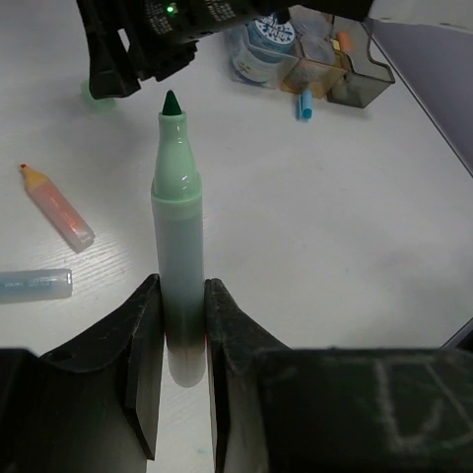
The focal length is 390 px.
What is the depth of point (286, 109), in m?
0.56
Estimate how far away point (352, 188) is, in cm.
54.2
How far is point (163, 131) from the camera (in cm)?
10.0
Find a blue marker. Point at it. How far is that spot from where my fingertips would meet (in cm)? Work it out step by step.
Where the fingertips would meet: at (185, 284), depth ~ 14.9 cm
Blue marker: at (19, 286), depth ~ 33.0 cm
Ahead = object depth - fingertip depth = 33.0 - 14.9 = 18.1 cm
Right of the fingertips ~ -15.1 cm
Down from the fingertips ~ 2.2 cm
Straight-line distance = sqrt(ahead**2 + right**2 + down**2) = sqrt(18.1**2 + (-15.1)**2 + 2.2**2) = 23.7 cm
